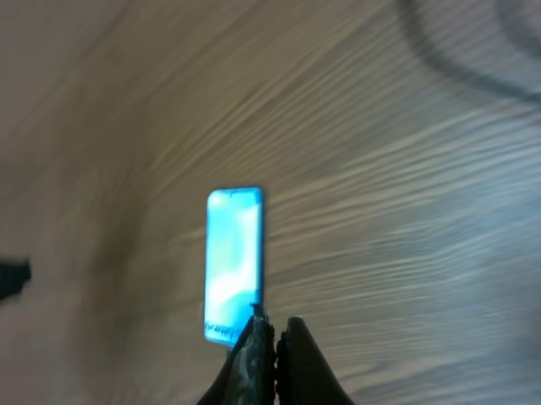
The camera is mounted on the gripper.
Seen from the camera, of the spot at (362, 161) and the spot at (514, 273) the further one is the spot at (362, 161).
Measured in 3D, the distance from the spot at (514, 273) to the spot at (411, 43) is 190 millimetres.
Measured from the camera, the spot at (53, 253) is 640 millimetres away.
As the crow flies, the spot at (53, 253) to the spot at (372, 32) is 613 millimetres.
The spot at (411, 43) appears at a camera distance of 287 millimetres.
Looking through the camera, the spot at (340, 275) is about 310 millimetres away.
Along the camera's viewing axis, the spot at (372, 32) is 310 millimetres out.
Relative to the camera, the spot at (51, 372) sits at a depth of 610 millimetres.
